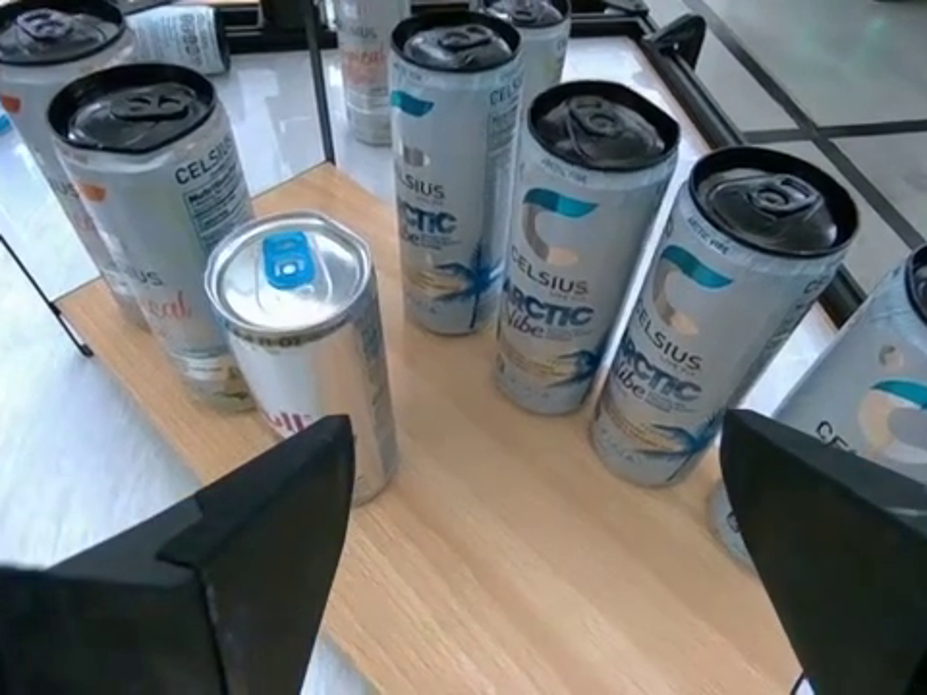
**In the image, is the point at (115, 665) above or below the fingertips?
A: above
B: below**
B: below

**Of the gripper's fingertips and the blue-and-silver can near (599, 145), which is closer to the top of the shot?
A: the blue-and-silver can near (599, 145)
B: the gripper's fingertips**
A: the blue-and-silver can near (599, 145)

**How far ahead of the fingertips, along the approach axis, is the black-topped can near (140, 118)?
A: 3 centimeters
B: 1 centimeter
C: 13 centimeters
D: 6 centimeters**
C: 13 centimeters

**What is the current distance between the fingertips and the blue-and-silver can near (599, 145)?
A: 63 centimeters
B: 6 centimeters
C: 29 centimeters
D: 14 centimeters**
D: 14 centimeters

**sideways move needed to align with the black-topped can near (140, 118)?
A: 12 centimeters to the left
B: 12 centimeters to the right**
A: 12 centimeters to the left

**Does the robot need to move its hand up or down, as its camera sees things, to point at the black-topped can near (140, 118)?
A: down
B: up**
B: up

